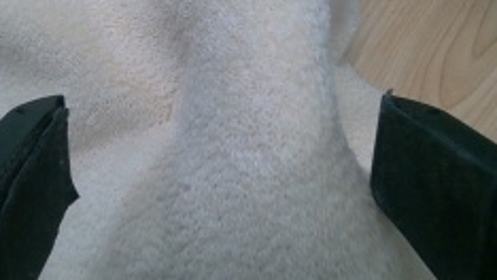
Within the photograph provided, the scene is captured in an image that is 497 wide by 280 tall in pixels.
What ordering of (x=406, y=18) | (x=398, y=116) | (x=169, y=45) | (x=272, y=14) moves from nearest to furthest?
(x=398, y=116) < (x=272, y=14) < (x=169, y=45) < (x=406, y=18)

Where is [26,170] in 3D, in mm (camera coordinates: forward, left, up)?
(74, 38, -5)

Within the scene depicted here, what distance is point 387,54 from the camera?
0.835ft

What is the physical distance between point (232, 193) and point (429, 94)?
16.1 cm

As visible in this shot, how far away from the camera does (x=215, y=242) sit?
0.118 metres

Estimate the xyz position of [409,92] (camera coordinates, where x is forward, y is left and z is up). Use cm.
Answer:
(24.5, -7.9, 2.5)

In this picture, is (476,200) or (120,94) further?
(120,94)

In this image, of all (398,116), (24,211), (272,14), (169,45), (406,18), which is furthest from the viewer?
(406,18)

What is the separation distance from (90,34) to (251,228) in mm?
116

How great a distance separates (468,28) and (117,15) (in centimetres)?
19.2

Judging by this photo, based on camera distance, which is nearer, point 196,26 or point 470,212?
point 470,212

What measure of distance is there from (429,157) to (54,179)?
0.071 metres

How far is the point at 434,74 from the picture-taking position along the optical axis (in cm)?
25.2

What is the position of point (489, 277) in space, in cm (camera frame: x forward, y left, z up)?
(7.8, -3.6, -2.0)

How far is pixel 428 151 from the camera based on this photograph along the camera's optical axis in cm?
8.9

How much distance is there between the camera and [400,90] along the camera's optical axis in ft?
0.805

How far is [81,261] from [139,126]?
0.181ft

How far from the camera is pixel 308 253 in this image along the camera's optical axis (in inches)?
4.17

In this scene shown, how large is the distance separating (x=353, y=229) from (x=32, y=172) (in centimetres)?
6.9

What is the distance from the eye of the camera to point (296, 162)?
0.115m

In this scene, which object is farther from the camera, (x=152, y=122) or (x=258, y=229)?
(x=152, y=122)

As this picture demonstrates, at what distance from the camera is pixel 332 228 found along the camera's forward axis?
0.351 ft

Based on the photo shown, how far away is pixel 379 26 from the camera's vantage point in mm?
262
